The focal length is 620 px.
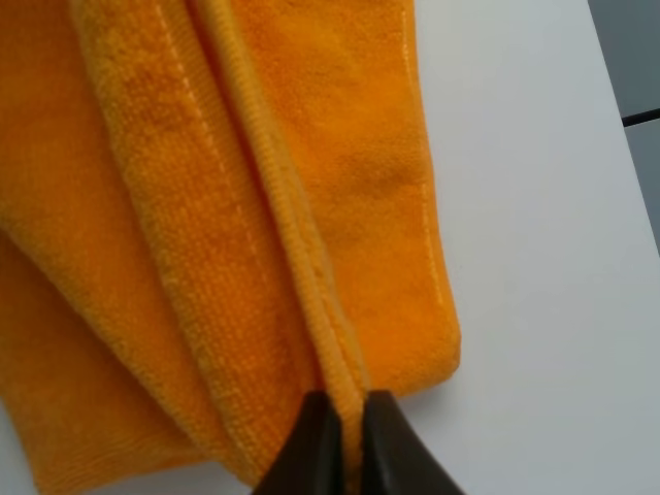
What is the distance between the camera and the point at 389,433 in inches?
3.83

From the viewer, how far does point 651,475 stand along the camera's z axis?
0.957 feet

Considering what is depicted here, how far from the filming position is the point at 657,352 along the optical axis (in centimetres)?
29.9

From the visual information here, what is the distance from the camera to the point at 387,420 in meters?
0.10
